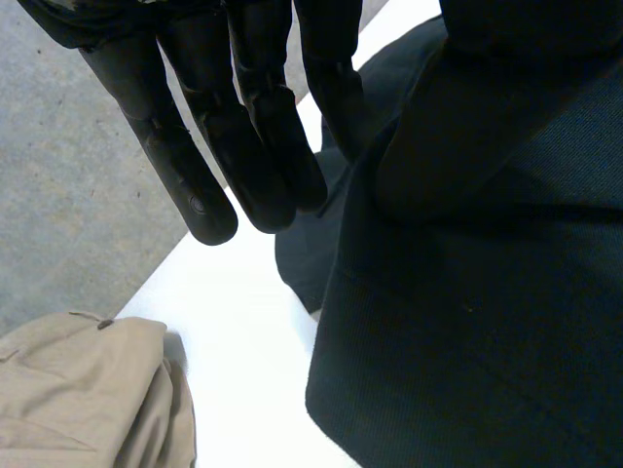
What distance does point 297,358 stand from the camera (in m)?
0.267

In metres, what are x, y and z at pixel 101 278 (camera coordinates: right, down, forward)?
(-0.344, 0.067, 0.621)

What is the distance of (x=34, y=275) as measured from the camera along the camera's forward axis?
1.895 feet

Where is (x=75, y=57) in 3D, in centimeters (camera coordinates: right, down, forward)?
(-33.7, -25.7, 53.9)

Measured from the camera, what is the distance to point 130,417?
0.280 m

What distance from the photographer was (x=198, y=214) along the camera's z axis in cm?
11.9

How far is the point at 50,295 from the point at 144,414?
416 mm

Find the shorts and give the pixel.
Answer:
[468,323]

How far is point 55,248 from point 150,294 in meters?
0.161

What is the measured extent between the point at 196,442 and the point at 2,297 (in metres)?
0.475

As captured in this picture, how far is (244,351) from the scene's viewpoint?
0.315m

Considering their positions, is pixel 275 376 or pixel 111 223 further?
pixel 111 223

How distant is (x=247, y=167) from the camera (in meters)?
0.126

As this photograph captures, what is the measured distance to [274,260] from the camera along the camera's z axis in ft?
1.246

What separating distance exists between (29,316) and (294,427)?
0.558m

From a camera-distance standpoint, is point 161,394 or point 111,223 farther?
point 111,223

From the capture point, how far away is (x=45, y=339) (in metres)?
0.410

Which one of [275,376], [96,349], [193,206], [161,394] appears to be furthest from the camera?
[96,349]
